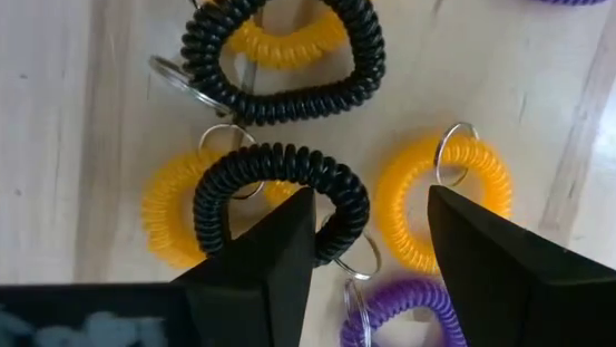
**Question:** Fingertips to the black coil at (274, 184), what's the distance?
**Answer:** 33 millimeters

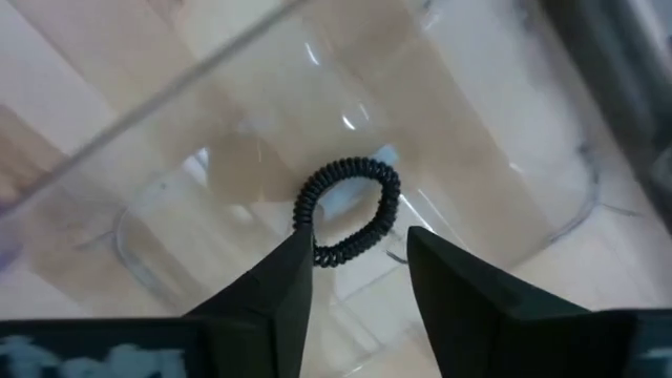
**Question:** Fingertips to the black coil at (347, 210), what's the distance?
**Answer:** 71 millimeters

